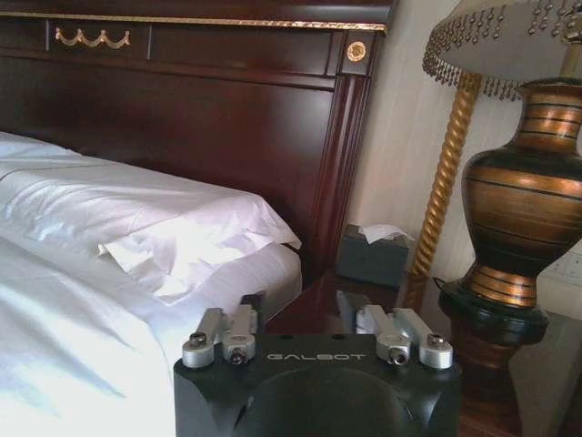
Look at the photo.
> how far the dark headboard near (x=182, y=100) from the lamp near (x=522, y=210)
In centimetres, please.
I'd say 90.5 cm.
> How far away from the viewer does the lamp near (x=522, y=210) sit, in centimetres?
Its depth is about 50.1 cm.
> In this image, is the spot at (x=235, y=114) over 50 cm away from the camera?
Yep
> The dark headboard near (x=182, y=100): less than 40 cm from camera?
Nope
